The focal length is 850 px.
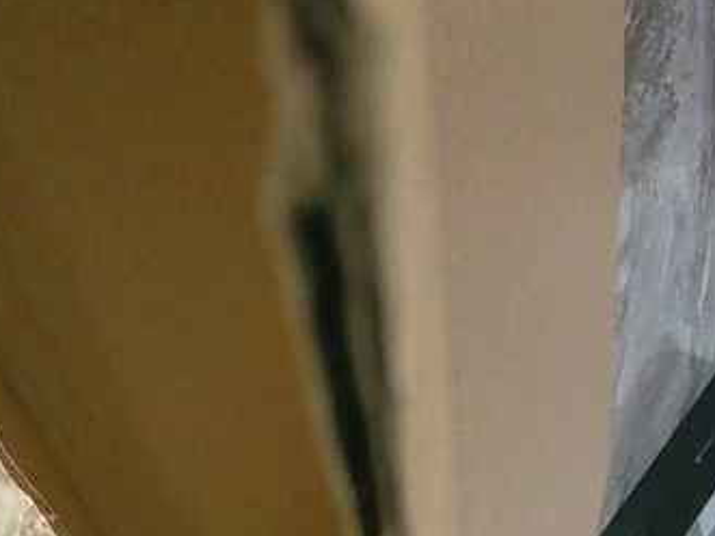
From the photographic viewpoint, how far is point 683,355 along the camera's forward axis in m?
0.469

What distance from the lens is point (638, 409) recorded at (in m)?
0.452

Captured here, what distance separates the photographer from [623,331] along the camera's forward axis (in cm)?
40.2

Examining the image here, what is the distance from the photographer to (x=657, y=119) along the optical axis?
1.145ft

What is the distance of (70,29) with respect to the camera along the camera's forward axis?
0.171 m

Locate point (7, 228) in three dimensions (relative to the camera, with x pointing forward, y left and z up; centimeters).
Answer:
(18.0, 7.1, 0.8)

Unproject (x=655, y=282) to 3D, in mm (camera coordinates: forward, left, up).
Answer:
(406, -146, -7)

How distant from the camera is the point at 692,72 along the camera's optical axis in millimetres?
354

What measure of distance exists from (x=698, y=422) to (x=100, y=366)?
407 mm

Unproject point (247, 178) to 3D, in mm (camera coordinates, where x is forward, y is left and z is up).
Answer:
(196, 25, 20)

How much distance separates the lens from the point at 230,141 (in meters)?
0.192

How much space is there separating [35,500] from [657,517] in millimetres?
375

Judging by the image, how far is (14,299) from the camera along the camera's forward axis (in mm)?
188

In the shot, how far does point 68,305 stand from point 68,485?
0.170 feet

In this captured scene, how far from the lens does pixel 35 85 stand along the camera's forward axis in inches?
6.76

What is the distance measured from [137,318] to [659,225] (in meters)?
0.269

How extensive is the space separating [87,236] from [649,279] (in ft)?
0.957
